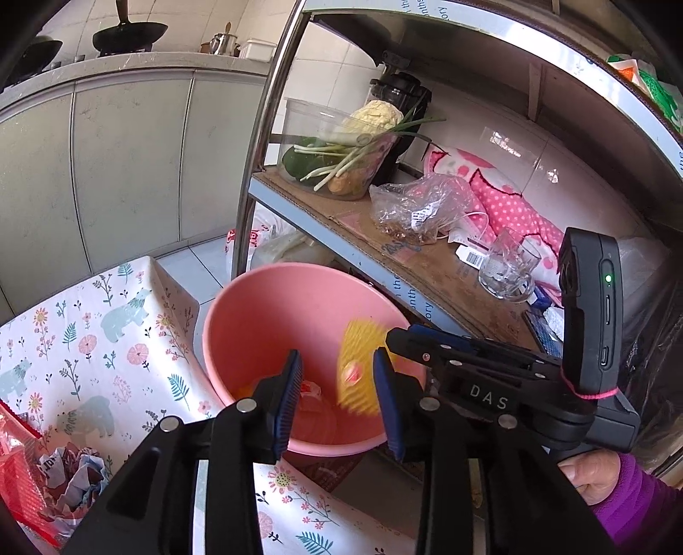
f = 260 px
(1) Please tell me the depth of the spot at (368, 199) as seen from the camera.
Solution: The spot at (368, 199) appears at a camera distance of 490 mm.
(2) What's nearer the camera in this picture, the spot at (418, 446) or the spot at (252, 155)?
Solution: Of the spot at (418, 446) and the spot at (252, 155), the camera is closer to the spot at (418, 446).
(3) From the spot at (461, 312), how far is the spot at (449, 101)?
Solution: The distance from the spot at (461, 312) to the spot at (449, 101) is 567 mm.
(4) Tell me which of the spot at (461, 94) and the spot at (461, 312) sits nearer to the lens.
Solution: Depth-wise, of the spot at (461, 94) and the spot at (461, 312), the nearer is the spot at (461, 312).
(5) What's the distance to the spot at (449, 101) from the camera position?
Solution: The camera sees the spot at (449, 101) at a depth of 507 mm.
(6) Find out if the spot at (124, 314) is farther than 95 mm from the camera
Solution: yes
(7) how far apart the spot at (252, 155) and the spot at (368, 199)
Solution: The straight-line distance between the spot at (252, 155) and the spot at (368, 199) is 244 mm.
